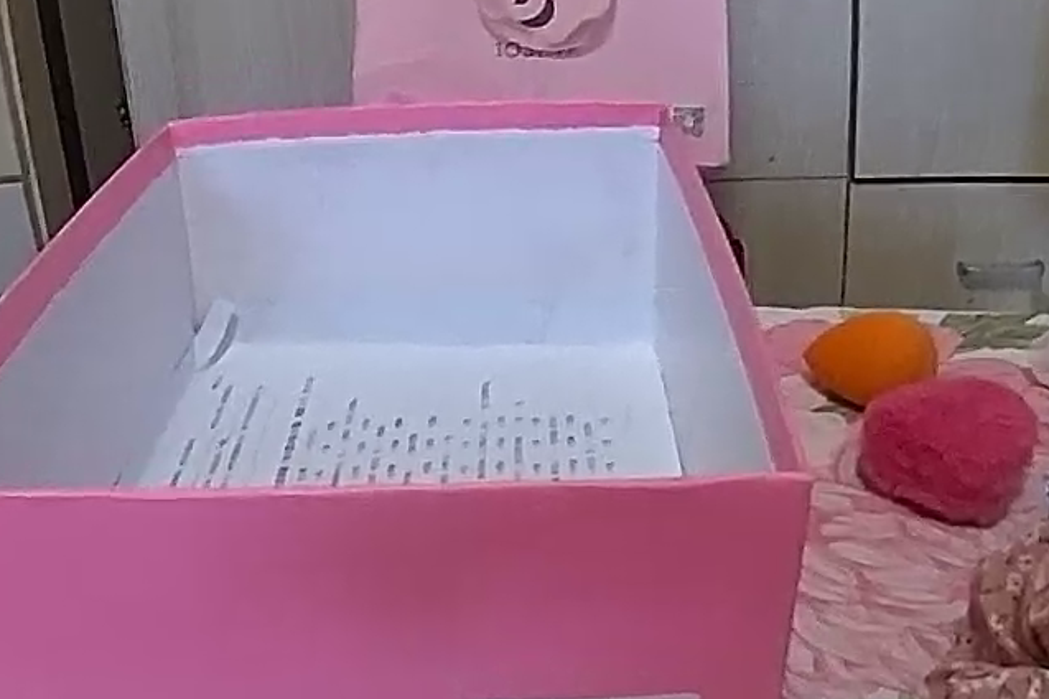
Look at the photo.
1. Is the orange ball neither left of the centre nor in the exact middle of the photo?
(a) no
(b) yes
(b) yes
2. If the gripper is at the image centre, which way, left or right, must it move in the image to get away from the magenta pom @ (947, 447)?
(a) left
(b) right
(a) left
3. If a hand at the photo's centre retreats from the magenta pom, does it go left or right?
(a) right
(b) left
(b) left
4. If a slot were just wide enough for the pink box @ (363, 500) to pass through, could the magenta pom pass through it too?
(a) yes
(b) no
(a) yes
